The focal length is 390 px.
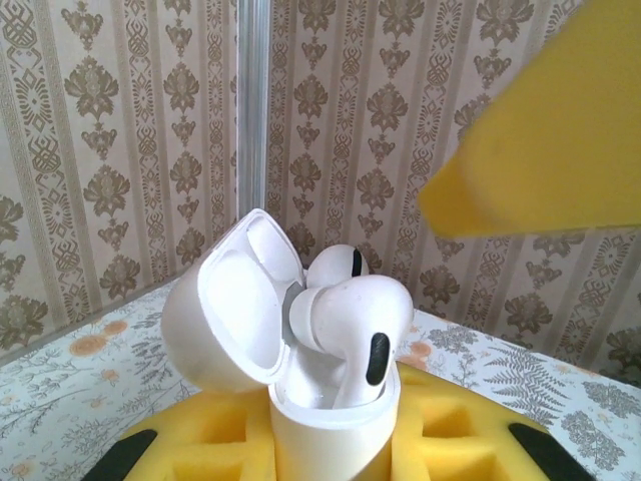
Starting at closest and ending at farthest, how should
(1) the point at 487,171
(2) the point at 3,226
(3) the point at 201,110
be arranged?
(1) the point at 487,171
(2) the point at 3,226
(3) the point at 201,110

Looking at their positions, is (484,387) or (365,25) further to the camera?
(365,25)

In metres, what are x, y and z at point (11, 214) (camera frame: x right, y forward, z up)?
(-0.361, 0.446, 0.030)

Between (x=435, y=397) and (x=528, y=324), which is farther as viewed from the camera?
(x=528, y=324)

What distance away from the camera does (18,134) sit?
43.1 cm

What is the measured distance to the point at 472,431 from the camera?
62mm

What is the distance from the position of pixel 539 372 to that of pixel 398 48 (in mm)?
496

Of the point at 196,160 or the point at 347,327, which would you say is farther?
the point at 196,160

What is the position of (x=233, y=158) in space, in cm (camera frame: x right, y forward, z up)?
(-17.2, 74.6, 15.7)

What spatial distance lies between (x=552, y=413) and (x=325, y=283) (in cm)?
49.0

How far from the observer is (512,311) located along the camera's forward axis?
0.61m

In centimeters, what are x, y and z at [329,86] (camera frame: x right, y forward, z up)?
(0.8, 64.9, 25.8)

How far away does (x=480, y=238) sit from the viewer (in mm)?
607

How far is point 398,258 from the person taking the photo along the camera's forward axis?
687mm

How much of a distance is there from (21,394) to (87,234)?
0.21 meters

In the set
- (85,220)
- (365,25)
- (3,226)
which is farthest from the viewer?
(365,25)

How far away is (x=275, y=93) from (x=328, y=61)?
120mm

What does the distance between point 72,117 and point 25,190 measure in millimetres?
104

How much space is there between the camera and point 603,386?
19.62 inches

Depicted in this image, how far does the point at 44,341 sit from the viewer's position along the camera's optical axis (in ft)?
1.62

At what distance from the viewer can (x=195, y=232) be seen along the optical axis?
0.71 meters

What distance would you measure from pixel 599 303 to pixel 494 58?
0.37 metres

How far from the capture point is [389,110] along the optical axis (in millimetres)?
613
